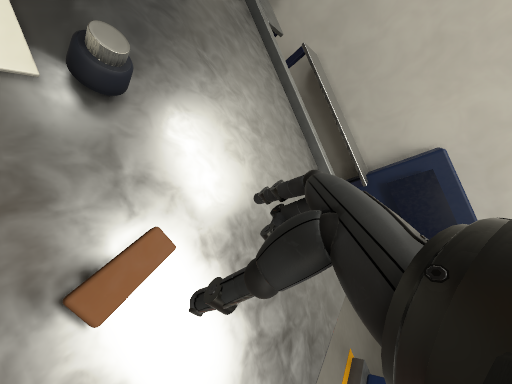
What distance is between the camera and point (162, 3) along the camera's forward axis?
20.53 inches

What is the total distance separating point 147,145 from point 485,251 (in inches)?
16.54

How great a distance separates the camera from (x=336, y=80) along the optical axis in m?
2.499

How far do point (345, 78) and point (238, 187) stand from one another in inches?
104.87

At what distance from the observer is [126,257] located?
0.261 metres

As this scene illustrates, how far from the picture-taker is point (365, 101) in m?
2.373

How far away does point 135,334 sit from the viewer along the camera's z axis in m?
0.264

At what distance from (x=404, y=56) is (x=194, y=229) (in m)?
2.858

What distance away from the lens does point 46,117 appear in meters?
0.270

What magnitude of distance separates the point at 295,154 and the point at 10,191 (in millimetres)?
769

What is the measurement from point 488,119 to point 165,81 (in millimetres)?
2834

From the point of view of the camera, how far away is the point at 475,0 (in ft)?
5.689

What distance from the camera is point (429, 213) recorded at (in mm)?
2001

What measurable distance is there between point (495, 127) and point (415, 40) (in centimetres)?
115.0

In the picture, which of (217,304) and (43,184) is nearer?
(217,304)

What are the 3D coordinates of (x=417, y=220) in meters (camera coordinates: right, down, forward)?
(1.724, 0.304, 2.073)

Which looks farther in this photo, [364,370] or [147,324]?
[364,370]

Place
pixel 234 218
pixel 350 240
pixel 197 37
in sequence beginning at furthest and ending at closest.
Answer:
pixel 197 37 > pixel 234 218 > pixel 350 240

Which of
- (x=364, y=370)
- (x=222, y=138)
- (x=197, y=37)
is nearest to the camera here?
(x=222, y=138)

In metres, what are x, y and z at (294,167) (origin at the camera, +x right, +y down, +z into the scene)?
(0.154, -0.098, 0.779)

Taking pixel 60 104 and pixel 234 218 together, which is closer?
pixel 60 104

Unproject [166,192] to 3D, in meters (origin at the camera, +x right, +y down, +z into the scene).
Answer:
(-0.166, 0.001, 0.360)

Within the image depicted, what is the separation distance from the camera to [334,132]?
2.656m
